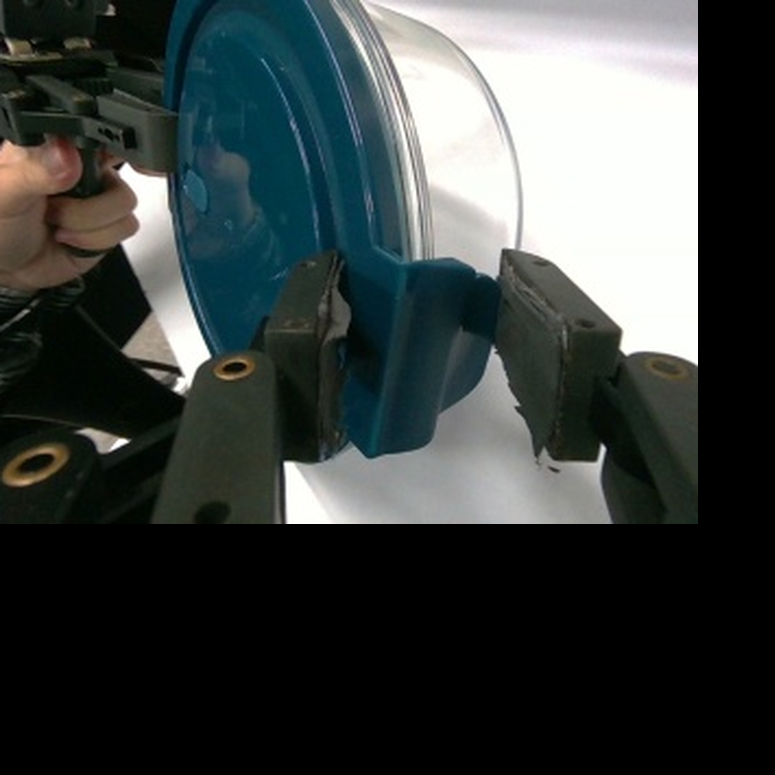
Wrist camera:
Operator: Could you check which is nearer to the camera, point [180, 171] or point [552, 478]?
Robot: point [552, 478]
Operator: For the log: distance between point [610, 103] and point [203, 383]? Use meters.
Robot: 0.196 m
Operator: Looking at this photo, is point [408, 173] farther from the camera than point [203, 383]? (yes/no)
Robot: yes
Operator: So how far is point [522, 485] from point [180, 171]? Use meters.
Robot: 0.176 m
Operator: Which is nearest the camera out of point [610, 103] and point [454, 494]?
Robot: point [454, 494]
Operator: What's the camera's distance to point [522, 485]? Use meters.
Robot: 0.148 m
